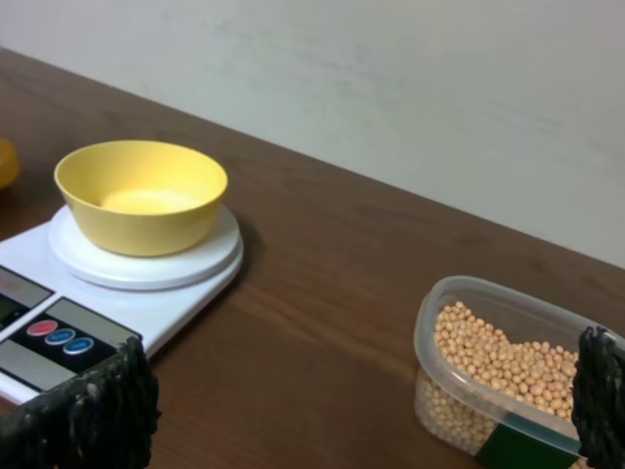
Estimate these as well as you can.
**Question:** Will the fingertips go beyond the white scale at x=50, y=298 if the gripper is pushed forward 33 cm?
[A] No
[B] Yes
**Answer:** B

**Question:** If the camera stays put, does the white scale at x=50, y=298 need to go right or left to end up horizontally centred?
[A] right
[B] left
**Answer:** A

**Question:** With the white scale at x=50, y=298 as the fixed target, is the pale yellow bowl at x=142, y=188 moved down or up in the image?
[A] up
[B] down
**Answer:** B

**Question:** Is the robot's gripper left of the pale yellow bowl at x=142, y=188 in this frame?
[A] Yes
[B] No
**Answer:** B

